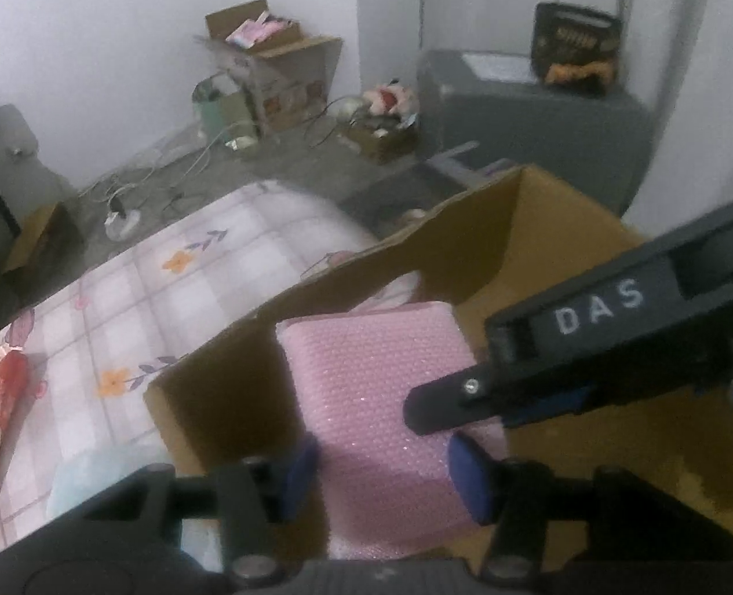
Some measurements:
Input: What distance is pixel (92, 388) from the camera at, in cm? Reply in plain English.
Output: The depth of pixel (92, 388) is 31 cm.
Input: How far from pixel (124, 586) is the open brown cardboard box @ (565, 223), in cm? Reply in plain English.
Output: The distance separating the open brown cardboard box @ (565, 223) and pixel (124, 586) is roughly 30 cm.
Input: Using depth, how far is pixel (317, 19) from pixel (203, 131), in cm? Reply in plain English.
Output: The direct distance between pixel (317, 19) and pixel (203, 131) works out to 59 cm.
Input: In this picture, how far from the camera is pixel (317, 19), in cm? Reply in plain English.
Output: The picture puts pixel (317, 19) at a depth of 129 cm.
